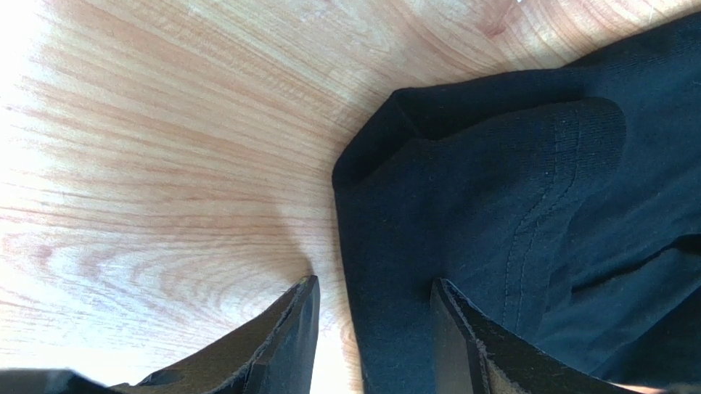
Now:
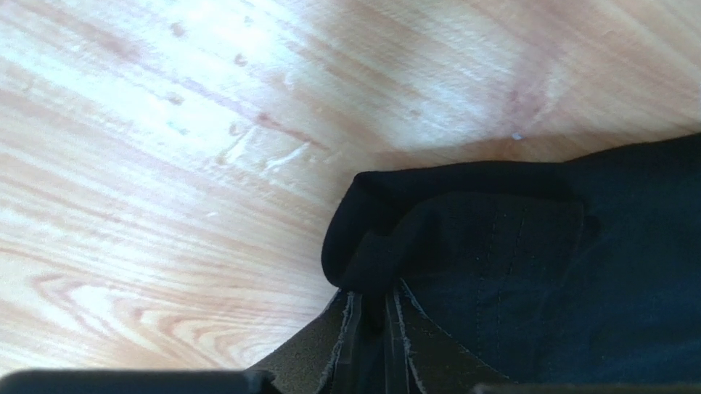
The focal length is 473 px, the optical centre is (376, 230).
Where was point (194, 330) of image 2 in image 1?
[132, 267]
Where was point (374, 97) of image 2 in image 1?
out of view
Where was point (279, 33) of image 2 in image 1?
out of view
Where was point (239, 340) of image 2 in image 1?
[193, 271]
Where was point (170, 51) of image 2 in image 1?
out of view
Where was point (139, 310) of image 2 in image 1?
[47, 248]
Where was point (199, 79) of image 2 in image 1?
out of view
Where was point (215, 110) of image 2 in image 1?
out of view
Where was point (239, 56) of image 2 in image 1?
out of view
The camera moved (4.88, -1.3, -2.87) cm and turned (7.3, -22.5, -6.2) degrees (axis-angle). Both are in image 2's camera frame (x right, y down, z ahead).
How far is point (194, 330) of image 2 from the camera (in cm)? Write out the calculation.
In image 1: (132, 267)
Lens distortion: small
Corrected for the turn = (132, 267) rotated by (-7.3, 22.5, 6.2) degrees = (329, 307)
Disparity in x = 329 - 194 = 135 px
Pixels from centre = 329 - 376 = -47 px
Depth = (focal length * move right - pixels from centre * move ahead) / disparity = (473 * 4.88 - (-47) * (-2.87)) / 135 = (2308.24 - 134.89) / 135 = 2173.35 / 135 = 16.1 cm
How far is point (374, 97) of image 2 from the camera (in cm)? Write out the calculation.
In image 1: out of view, so can't triangulate
Estimated depth ~ 12.5 cm
